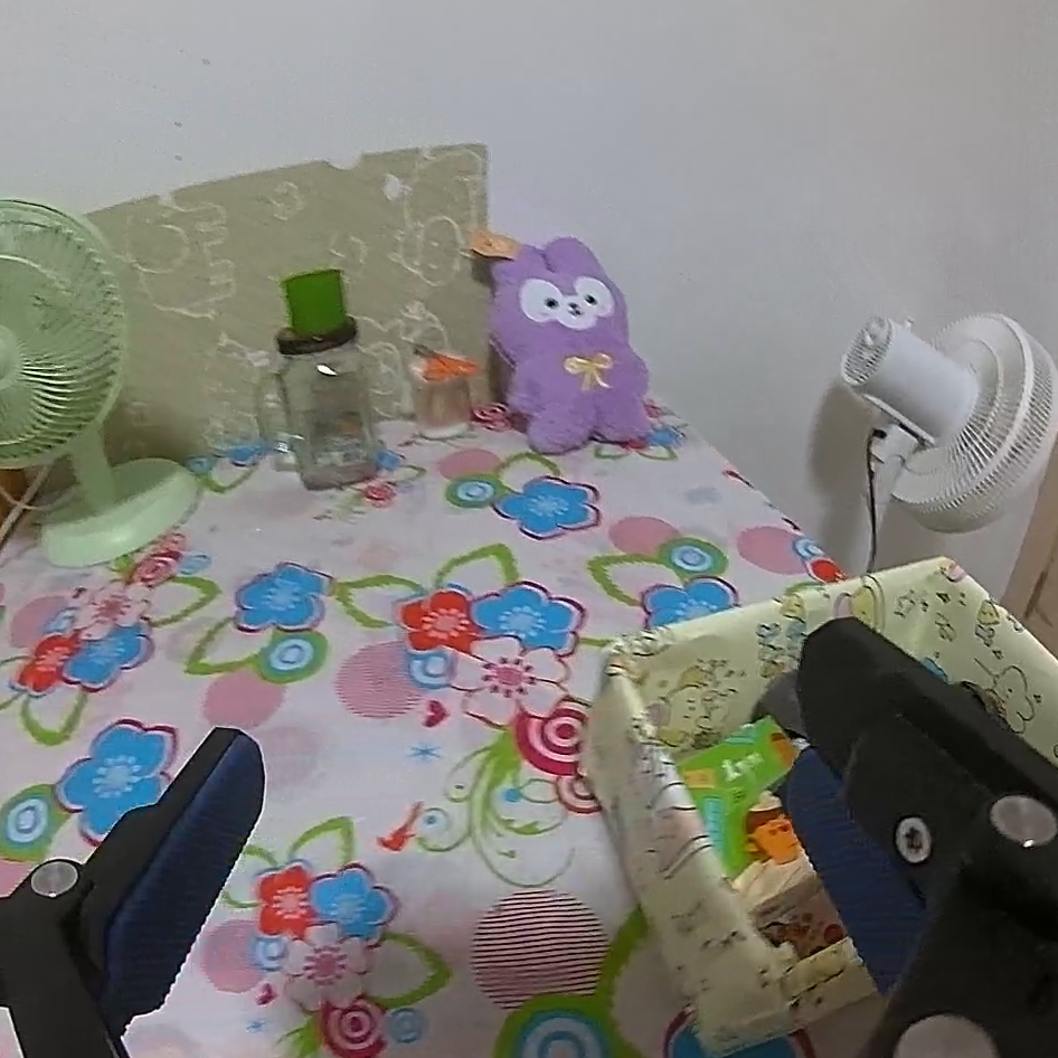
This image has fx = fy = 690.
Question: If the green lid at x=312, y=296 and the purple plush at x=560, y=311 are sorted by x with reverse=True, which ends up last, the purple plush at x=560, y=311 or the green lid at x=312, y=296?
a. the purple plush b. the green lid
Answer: b. the green lid

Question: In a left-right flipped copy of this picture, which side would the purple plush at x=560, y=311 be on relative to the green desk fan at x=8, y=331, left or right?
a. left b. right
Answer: a. left

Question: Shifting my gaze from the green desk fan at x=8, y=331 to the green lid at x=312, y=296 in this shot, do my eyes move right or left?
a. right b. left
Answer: a. right

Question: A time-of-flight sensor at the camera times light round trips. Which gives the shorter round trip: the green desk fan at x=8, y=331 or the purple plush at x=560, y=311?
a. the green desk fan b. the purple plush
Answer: a. the green desk fan

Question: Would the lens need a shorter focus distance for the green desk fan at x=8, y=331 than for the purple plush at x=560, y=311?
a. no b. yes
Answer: b. yes

